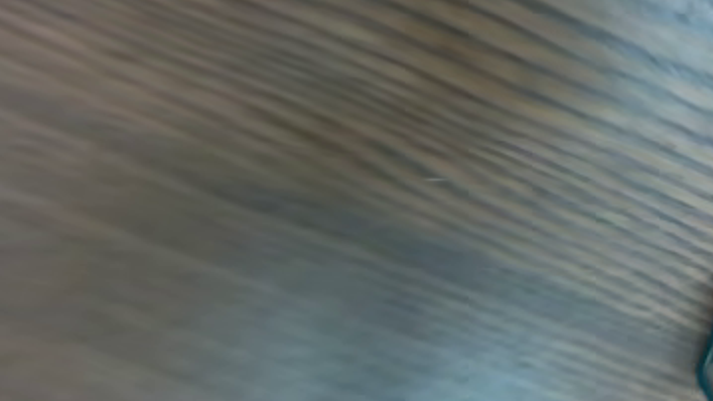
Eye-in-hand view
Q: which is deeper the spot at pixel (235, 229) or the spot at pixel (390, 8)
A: the spot at pixel (235, 229)
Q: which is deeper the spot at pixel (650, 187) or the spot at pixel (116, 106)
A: the spot at pixel (116, 106)
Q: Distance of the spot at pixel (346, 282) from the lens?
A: approx. 16.5 centimeters
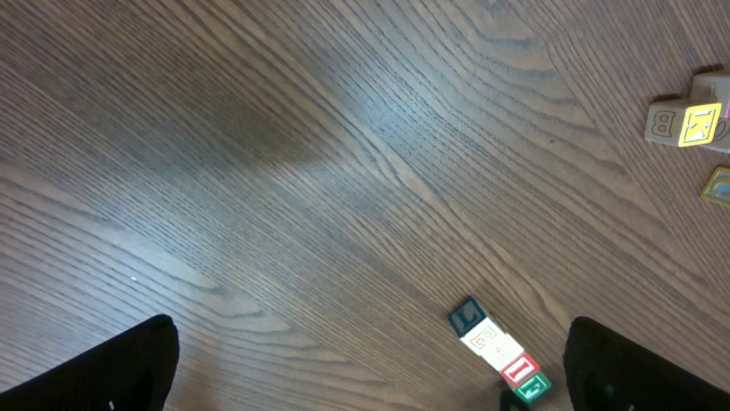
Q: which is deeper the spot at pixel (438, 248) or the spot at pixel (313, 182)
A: the spot at pixel (438, 248)
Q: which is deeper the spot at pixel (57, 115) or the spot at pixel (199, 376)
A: the spot at pixel (199, 376)
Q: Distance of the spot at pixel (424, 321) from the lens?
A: approx. 33.0 centimeters
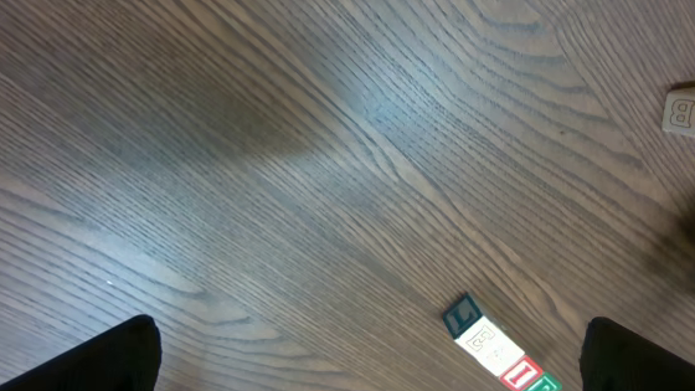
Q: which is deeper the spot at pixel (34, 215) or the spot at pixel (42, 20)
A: the spot at pixel (34, 215)
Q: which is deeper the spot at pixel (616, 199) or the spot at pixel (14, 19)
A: the spot at pixel (616, 199)
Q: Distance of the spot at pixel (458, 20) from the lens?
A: approx. 24.6 centimeters
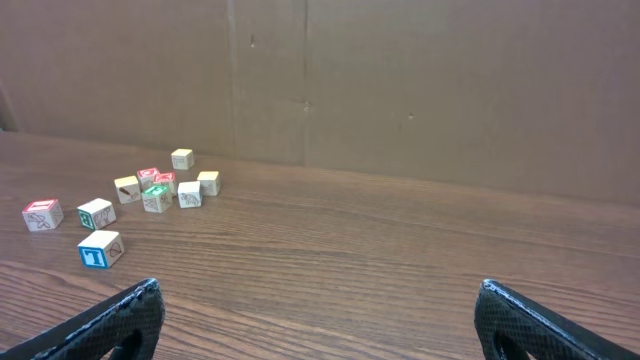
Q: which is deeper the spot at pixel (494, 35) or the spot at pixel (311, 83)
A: the spot at pixel (311, 83)
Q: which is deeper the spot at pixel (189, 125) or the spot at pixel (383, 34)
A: the spot at pixel (189, 125)
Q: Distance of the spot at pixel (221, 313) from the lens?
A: approx. 31.6 centimeters
